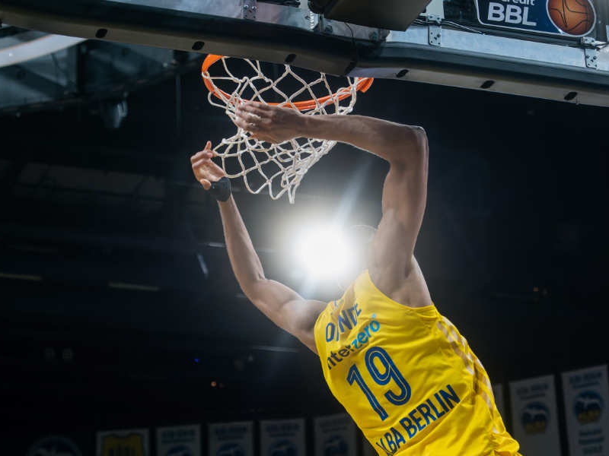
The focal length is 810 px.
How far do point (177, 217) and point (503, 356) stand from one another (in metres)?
4.02

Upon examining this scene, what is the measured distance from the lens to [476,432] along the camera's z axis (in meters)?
2.54

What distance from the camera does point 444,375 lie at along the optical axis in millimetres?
2585

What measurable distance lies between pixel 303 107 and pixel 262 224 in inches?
223

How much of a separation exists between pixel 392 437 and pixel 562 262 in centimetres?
651

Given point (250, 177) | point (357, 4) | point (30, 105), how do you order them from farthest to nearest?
point (250, 177)
point (30, 105)
point (357, 4)

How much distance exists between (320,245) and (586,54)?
6.21m

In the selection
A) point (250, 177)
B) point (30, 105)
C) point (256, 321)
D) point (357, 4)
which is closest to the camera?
point (357, 4)

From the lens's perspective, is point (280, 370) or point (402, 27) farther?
point (280, 370)

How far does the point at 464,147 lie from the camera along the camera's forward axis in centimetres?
830

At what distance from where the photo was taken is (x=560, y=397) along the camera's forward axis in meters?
8.62

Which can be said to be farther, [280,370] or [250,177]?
[280,370]

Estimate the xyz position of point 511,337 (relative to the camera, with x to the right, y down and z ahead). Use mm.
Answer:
(2346, 1248, 9198)

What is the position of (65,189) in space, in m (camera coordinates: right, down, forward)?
(-3.03, -0.49, 10.32)

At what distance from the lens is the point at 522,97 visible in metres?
7.51

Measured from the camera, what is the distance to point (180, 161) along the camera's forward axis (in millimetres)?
8070

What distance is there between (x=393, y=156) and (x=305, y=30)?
0.49 meters

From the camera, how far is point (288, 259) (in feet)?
29.8

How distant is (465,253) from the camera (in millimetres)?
8881

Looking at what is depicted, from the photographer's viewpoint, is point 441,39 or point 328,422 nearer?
point 441,39

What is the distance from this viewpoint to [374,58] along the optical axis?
8.63 feet

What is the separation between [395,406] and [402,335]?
0.23m

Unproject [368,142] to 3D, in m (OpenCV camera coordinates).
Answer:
(0.20, -0.26, 2.50)
